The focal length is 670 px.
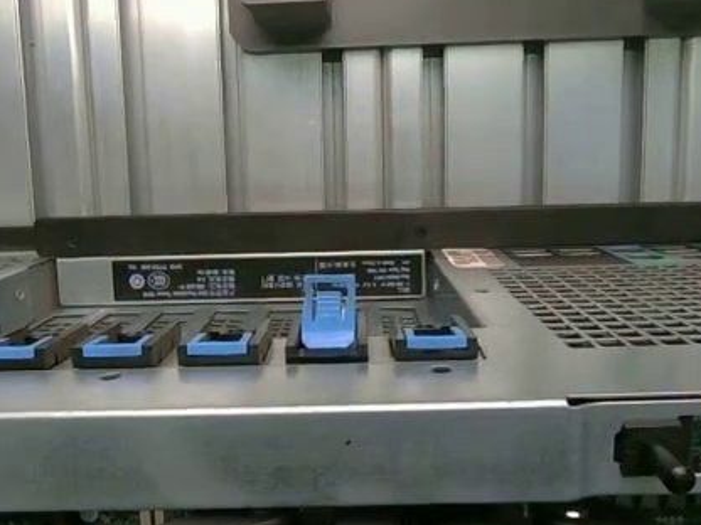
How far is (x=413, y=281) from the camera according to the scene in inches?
10.12

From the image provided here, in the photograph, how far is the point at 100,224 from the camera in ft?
0.849

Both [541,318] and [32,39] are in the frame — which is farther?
[32,39]

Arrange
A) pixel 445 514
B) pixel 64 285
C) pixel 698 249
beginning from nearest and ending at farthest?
pixel 445 514, pixel 698 249, pixel 64 285

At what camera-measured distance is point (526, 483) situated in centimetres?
10.6

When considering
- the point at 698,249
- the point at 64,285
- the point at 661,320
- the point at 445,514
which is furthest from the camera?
the point at 64,285

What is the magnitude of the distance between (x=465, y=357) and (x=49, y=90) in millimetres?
215

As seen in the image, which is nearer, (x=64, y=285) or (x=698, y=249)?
(x=698, y=249)

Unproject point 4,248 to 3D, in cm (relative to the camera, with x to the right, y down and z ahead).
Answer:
(-14.1, -0.6, 26.7)

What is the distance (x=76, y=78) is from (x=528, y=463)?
0.232 metres

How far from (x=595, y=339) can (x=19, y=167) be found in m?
0.231

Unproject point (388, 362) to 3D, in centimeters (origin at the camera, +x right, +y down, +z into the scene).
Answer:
(0.7, 1.9, 12.6)

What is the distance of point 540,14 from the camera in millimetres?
253

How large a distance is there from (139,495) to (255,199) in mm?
172

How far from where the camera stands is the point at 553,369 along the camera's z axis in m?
0.119

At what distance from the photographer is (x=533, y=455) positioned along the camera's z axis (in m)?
0.106

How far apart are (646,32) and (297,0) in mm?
139

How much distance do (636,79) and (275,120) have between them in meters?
0.145

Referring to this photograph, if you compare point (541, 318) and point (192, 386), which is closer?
point (192, 386)

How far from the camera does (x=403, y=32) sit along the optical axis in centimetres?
25.4

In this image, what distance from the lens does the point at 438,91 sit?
0.861ft

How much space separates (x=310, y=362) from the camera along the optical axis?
126 millimetres

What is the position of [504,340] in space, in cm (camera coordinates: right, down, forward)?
(3.2, 1.6, 13.8)
